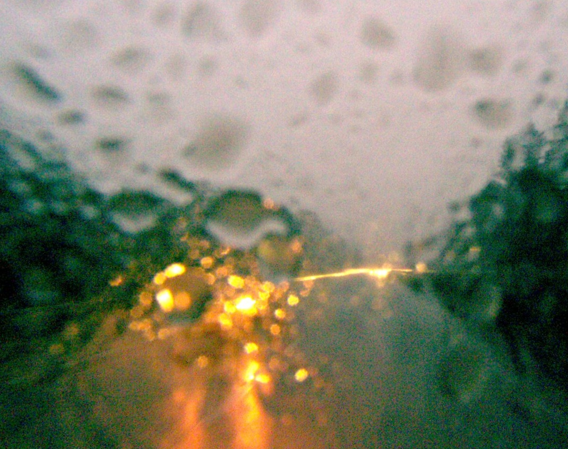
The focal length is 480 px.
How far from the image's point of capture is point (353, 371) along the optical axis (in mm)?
7408

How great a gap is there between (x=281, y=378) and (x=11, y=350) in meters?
8.27

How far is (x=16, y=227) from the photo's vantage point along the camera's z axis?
118 feet

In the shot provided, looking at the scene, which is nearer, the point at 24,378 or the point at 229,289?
the point at 24,378

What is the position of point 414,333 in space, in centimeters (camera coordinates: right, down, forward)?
(324, 267, 1124)

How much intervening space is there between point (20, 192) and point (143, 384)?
1396 inches

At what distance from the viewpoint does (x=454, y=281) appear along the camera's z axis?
21242 mm

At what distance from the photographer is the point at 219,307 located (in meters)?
11.3

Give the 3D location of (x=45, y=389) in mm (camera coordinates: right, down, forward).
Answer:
(-3568, 2601, 8137)

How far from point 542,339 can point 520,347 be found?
43 centimetres

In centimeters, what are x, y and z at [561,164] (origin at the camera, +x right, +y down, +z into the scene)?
(4383, -961, 7028)

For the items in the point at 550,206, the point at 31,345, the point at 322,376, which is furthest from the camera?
the point at 550,206

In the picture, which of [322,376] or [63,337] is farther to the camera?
[63,337]

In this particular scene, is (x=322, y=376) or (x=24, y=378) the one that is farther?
(x=24, y=378)

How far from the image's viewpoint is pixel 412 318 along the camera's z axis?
455 inches

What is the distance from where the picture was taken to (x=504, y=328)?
10071 millimetres

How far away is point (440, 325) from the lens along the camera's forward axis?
12442mm

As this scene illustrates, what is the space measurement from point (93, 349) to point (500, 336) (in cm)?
931

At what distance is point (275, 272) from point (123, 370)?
6273 centimetres

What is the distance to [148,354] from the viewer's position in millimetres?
11013

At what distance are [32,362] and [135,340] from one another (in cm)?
278

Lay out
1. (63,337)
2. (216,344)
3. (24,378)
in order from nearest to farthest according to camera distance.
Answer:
(24,378) < (216,344) < (63,337)

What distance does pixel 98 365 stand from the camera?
9.75 metres
